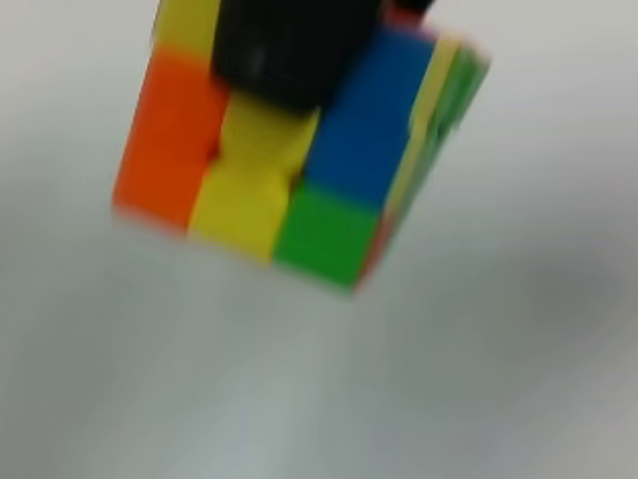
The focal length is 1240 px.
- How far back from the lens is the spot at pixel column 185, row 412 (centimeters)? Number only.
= 46.9
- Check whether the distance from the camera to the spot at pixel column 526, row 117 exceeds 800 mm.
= nope
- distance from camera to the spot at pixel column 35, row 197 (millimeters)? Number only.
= 503
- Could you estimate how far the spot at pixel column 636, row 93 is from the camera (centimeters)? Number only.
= 53.2
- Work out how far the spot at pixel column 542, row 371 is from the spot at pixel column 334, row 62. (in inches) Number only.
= 10.9
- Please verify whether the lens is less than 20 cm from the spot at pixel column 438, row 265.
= nope
